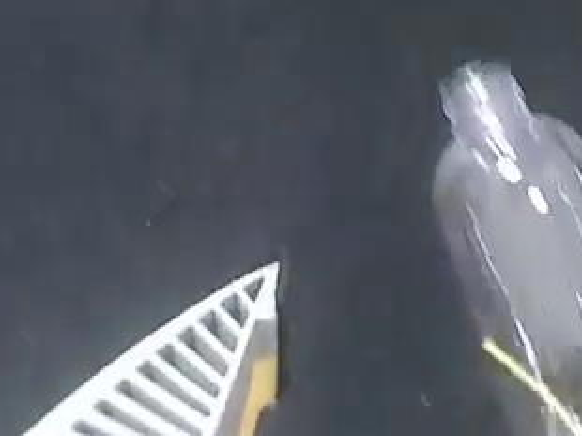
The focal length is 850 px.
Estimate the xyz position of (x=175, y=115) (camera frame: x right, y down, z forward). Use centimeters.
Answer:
(-3.5, -3.1, 26.0)

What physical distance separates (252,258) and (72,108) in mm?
77

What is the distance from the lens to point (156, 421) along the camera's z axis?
9.9 centimetres

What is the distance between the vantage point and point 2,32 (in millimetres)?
283

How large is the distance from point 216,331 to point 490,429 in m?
0.119

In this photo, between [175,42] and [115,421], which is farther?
[175,42]

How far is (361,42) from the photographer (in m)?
0.250

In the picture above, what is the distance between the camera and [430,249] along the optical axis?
23.0 cm

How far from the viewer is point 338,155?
243 millimetres

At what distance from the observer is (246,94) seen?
0.838 feet

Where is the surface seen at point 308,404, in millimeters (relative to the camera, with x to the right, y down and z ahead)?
(5, 49, 229)

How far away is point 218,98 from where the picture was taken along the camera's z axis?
257 mm

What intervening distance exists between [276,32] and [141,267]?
0.080 metres

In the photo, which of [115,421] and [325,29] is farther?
[325,29]

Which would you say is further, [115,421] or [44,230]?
[44,230]

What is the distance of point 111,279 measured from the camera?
0.826 ft

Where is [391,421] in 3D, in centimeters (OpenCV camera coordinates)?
(2.6, 5.2, 22.2)

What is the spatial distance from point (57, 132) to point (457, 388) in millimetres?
142

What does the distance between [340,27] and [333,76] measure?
0.016 m

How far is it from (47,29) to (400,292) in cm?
14.3

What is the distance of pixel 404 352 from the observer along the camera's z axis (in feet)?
0.739
